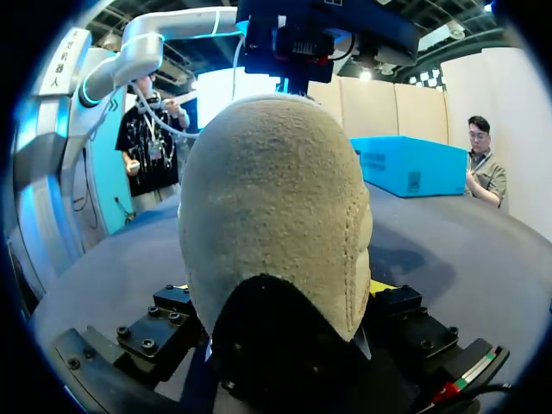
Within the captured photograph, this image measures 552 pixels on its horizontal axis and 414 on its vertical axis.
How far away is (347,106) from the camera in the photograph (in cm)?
199.1

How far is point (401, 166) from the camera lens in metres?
0.342

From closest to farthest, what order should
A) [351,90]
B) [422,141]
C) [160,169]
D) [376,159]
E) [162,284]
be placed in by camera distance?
[162,284], [422,141], [376,159], [160,169], [351,90]

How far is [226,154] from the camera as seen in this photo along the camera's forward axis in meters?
0.048

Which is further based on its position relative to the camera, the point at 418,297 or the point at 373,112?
the point at 373,112

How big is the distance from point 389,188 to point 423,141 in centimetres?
15.0

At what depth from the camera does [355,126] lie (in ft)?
6.770

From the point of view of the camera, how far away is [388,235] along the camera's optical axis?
21.1 centimetres

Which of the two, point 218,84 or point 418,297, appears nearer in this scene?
point 418,297

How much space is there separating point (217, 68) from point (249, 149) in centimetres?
243.7

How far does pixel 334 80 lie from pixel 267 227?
252.9 cm

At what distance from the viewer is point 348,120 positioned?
2.050m

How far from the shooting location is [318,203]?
0.161ft

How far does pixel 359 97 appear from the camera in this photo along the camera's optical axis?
6.305 feet

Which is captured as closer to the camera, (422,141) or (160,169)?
(422,141)

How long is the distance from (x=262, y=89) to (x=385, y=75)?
235.7cm

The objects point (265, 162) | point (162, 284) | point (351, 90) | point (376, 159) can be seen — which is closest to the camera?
point (265, 162)

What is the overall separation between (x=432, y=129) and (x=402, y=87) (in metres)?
0.734

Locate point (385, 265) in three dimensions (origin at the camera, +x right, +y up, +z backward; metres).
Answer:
(0.096, -0.053, -0.157)

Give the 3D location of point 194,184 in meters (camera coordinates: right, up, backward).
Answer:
(-0.029, 0.009, -0.051)

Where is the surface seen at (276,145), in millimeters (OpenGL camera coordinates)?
(-3, 18, -47)

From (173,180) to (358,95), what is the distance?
2.338 m

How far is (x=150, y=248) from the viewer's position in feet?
0.665
